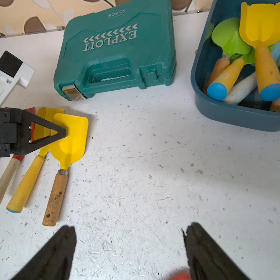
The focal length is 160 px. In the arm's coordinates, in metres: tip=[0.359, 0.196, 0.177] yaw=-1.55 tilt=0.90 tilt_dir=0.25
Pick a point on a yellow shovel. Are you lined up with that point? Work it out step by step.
Yellow shovel: at (70, 140)
Going straight down, the gripper lands at: (158, 224)
Error right in the image ≈ -0.157 m
Error up in the image ≈ 0.136 m
Image right, in the arm's axes = (cos(yaw), sin(yaw)) = (cos(-1.55), sin(-1.55)) = (0.021, -1.000)
Image up, in the arm's axes = (-sin(yaw), cos(yaw)) = (1.000, 0.021)
Move = error right × image right + error up × image up = -0.157 × (0.021, -1.000) + 0.136 × (1.000, 0.021) = (0.133, 0.160) m
New position = tip + move = (0.359, 0.196) + (0.133, 0.160) = (0.492, 0.356) m
Distance to move = √(0.133² + 0.160²) = 0.208 m
Lined up (within 0.02 m)? 0.208 ≥ 0.02, so no
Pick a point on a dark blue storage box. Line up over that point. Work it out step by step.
Dark blue storage box: at (243, 115)
Going straight down, the gripper lands at: (158, 224)
Error right in the image ≈ 0.125 m
Error up in the image ≈ 0.124 m
Image right, in the arm's axes = (cos(yaw), sin(yaw)) = (cos(-1.55), sin(-1.55)) = (0.021, -1.000)
Image up, in the arm's axes = (-sin(yaw), cos(yaw)) = (1.000, 0.021)
Move = error right × image right + error up × image up = 0.125 × (0.021, -1.000) + 0.124 × (1.000, 0.021) = (0.127, -0.122) m
New position = tip + move = (0.359, 0.196) + (0.127, -0.122) = (0.486, 0.074) m
Distance to move = √(0.127² + (-0.122)²) = 0.176 m
Lined up before moving (within 0.02 m)? 0.176 ≥ 0.02, so no
